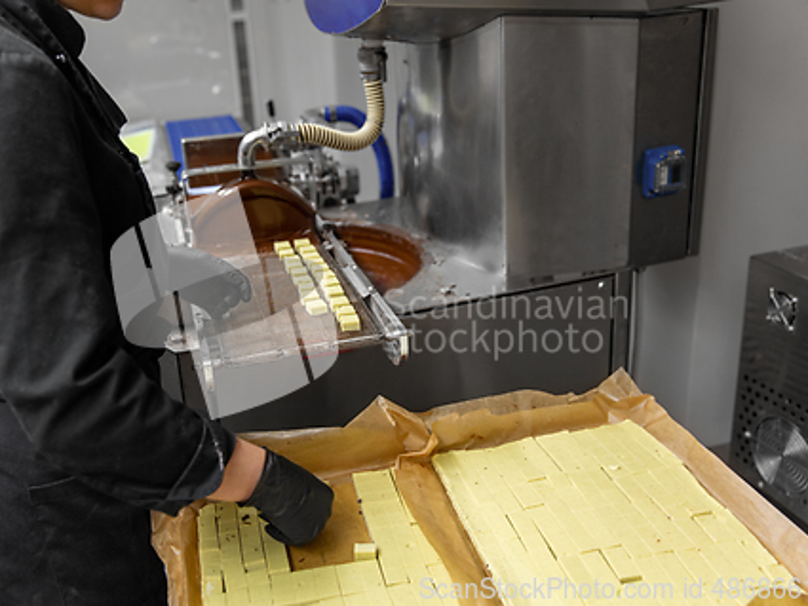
how far away is the black glove located at column 291, row 500 from the camera in this shot
Measure in cm. Digits only.
108
is the spot at pixel column 417, row 487 nearer to camera compared to the spot at pixel column 550, row 225
yes
Given the spot at pixel column 512, row 177 and the spot at pixel column 689, row 358, return the one closer to the camera.
spot at pixel column 512, row 177
